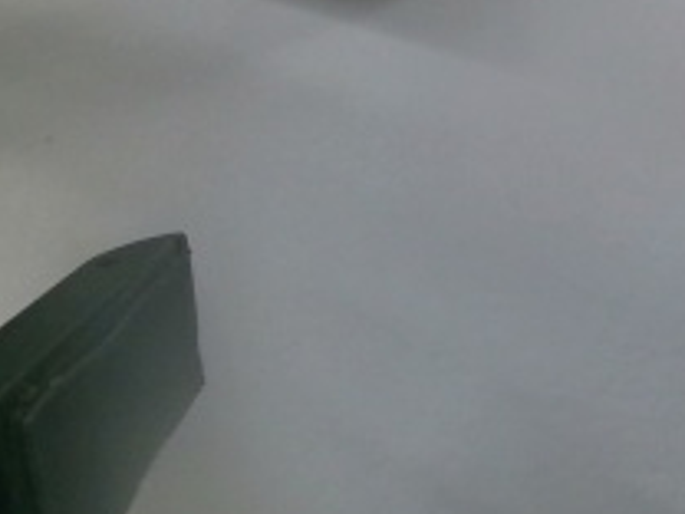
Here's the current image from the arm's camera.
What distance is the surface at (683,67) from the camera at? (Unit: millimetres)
~209mm
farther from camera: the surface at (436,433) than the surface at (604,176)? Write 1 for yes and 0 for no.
0
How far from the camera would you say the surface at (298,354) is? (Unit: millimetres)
~157mm
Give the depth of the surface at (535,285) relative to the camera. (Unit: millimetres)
~160mm
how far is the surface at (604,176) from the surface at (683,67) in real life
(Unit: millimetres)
~61mm
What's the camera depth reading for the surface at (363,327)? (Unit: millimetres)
~159mm
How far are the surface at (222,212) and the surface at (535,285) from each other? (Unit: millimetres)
~82mm
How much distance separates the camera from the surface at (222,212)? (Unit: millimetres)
~190mm
